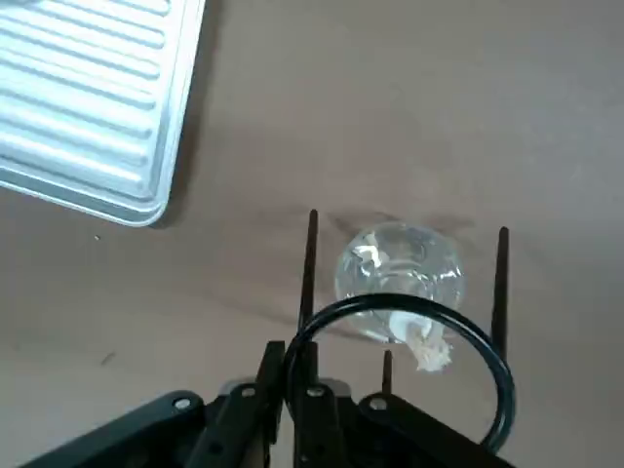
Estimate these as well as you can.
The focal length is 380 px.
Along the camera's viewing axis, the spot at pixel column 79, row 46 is 25.5 cm out.
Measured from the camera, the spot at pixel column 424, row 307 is 12.9 cm away.
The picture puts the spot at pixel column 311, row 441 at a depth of 8.1 cm.
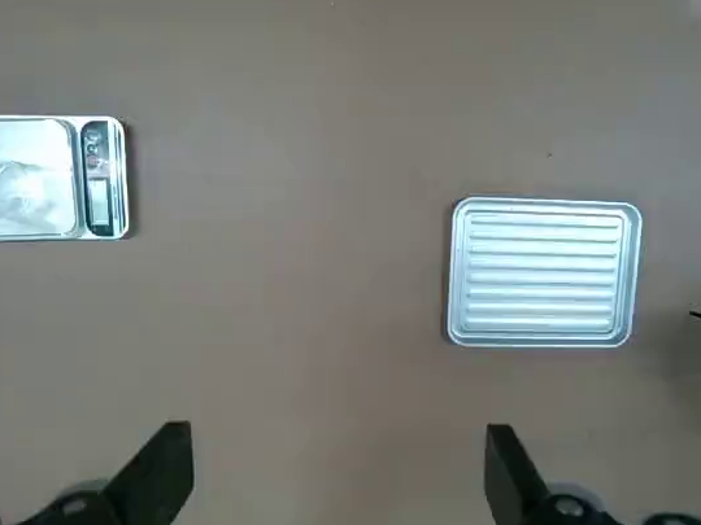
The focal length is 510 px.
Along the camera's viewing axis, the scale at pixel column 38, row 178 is 61.8 cm out.
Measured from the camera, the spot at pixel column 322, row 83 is 63.6 cm away.
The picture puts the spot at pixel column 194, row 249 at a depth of 65.4 cm.
